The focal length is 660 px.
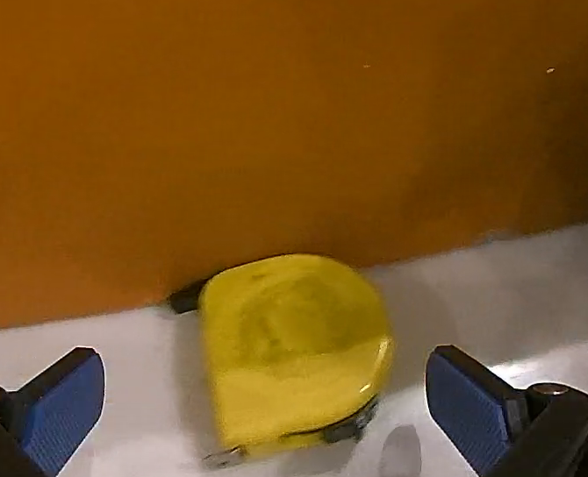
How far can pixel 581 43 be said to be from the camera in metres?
0.143

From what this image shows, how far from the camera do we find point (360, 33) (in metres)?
0.129

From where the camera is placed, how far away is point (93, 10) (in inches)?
4.39

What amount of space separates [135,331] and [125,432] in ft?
0.106

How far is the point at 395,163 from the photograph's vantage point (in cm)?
16.4

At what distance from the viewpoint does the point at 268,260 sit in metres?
0.184

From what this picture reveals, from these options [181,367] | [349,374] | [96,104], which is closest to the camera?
[96,104]

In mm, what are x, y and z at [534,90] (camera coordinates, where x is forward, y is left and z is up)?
(153, -60, 36)

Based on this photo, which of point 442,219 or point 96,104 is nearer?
point 96,104

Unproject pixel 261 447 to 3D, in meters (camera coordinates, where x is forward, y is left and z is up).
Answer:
(0.159, 0.008, -0.053)

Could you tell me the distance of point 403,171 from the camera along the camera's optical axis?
0.167 m

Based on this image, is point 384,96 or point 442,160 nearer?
point 384,96

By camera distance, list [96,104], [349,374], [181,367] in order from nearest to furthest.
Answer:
[96,104] < [349,374] < [181,367]

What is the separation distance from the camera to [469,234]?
7.88 inches

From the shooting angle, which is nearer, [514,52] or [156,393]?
[514,52]

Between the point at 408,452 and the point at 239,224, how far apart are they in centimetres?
7.7

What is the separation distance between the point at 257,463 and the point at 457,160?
9.6cm

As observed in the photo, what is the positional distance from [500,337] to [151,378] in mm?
103

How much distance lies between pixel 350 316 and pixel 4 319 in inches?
4.07

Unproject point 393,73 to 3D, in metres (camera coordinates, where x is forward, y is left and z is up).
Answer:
(0.140, -0.022, 0.036)

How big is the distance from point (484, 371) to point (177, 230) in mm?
84

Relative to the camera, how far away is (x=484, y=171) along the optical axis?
0.175 m

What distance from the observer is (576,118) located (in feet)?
0.543
